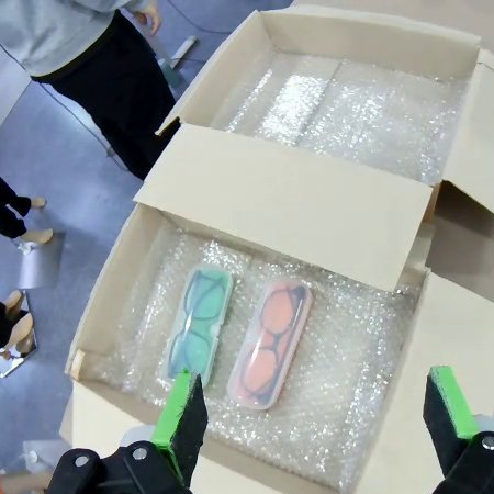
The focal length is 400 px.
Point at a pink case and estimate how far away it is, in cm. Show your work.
Position in the image: (270, 343)
Edge pixels: (246, 407), (294, 280)
Apparent size = √((294 − 246)² + (407 − 280)²) = 136 px
Actual size ≈ 17.0 cm
Depth = focal length × actual size ÷ apparent size = 400 × 17.0 ÷ 136 = 50.0 cm
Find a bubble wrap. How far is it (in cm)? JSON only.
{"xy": [372, 115], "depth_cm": 55.7}
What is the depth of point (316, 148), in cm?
55.6
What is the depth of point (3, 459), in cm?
147.8
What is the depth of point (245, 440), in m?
0.456
